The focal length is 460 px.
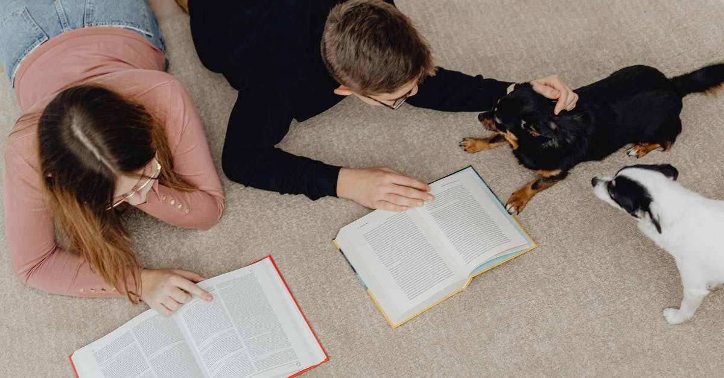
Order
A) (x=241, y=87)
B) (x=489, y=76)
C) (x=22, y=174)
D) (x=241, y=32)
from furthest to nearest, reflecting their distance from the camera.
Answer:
(x=489, y=76) > (x=241, y=87) > (x=241, y=32) > (x=22, y=174)

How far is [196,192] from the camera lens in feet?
4.07

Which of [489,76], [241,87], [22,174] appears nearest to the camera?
[22,174]

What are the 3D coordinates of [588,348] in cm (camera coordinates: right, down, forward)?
(60, 43, 122)

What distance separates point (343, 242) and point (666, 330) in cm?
91

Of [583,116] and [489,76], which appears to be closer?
[583,116]

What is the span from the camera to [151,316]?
1184 millimetres

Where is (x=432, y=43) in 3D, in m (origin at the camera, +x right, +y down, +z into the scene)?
(0.26, -0.54, 1.69)

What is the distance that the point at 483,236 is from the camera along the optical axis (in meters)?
1.24

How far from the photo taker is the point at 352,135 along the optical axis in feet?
4.99

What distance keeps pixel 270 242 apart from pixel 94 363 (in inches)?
21.1

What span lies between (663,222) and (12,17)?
1.76 meters

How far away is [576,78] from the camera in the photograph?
63.1 inches

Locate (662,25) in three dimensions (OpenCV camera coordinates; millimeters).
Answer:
(1116, -610, 1700)

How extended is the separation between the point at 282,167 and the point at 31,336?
82 cm

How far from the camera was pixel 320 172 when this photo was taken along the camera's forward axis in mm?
1279

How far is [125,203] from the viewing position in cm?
136

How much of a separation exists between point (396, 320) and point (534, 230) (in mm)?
498

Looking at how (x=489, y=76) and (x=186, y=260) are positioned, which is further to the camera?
(x=489, y=76)

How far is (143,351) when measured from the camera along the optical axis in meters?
1.15

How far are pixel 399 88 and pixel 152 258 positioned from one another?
88cm

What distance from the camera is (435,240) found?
124 cm
